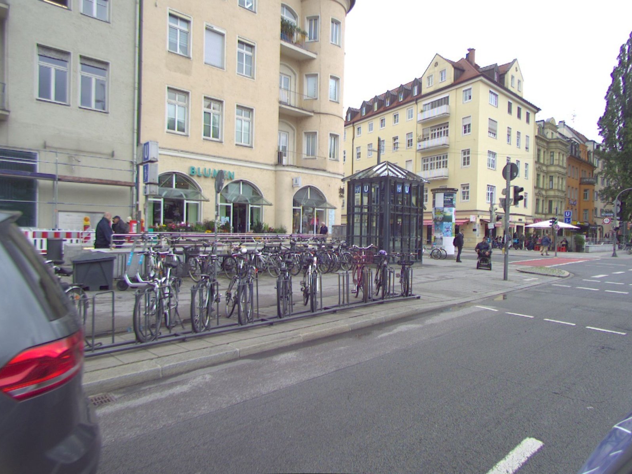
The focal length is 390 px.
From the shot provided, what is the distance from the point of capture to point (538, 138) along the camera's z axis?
5218cm

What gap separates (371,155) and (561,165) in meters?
26.2

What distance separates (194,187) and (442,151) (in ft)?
109

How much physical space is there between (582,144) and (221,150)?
2689 inches

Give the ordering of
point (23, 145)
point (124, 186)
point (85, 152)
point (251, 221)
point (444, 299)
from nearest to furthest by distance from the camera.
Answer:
point (444, 299) < point (23, 145) < point (85, 152) < point (124, 186) < point (251, 221)

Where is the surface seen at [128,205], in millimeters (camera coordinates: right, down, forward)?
(-8550, -1365, 17718)

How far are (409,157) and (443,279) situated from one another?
40316 millimetres

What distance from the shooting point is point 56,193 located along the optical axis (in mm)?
15830

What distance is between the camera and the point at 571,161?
62.0 metres

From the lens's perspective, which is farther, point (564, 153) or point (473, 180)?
point (564, 153)

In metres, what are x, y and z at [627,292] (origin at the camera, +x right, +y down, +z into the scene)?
(8.48, 1.45, 10.80)

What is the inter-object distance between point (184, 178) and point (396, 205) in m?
11.8

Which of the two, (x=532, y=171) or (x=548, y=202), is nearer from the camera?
(x=532, y=171)

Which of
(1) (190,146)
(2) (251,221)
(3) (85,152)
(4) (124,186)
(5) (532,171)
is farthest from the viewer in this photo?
(5) (532,171)

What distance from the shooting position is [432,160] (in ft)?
155

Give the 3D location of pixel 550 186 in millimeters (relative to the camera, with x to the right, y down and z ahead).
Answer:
(32899, -6817, 55278)

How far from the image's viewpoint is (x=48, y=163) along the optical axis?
53.6 feet

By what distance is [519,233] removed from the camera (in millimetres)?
45037

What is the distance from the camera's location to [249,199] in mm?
23141

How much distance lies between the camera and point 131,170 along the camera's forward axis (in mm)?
18090

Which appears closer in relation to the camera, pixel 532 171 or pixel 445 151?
pixel 445 151

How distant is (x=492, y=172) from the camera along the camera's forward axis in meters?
43.6

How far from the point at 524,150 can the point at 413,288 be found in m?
47.1
